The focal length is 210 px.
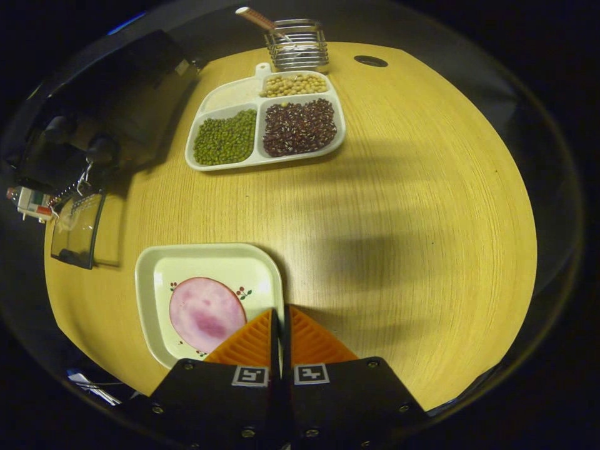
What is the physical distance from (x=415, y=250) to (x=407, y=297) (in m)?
0.041

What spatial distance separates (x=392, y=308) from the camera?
131mm

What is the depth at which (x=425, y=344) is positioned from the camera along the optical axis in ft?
0.386

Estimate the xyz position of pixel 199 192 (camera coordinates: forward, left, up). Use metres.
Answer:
(0.173, 0.096, 0.037)

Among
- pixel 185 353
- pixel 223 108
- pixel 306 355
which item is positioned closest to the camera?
pixel 306 355

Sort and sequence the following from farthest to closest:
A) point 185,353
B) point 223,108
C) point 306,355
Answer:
point 223,108
point 185,353
point 306,355

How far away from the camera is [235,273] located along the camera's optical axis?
0.149 m

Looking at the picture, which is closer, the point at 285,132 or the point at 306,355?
the point at 306,355

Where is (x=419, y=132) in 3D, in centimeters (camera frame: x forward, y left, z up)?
(15.7, -12.5, 10.6)

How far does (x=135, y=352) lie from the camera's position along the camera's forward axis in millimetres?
143

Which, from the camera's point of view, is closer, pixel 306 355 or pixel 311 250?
pixel 306 355

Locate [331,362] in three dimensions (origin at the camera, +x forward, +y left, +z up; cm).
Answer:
(7.4, -1.8, -7.4)

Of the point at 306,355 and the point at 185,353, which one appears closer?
the point at 306,355

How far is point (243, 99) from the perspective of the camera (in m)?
0.175

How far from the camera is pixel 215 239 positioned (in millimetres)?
160

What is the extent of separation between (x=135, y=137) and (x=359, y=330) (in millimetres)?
293

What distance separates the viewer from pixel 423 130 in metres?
0.157

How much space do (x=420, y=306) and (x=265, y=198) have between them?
16.3 cm

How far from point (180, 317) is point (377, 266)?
0.177 m

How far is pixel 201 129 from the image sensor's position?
0.174 m

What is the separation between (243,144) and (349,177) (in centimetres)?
9.9

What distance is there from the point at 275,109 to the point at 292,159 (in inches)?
3.06

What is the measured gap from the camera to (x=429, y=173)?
14.8 cm
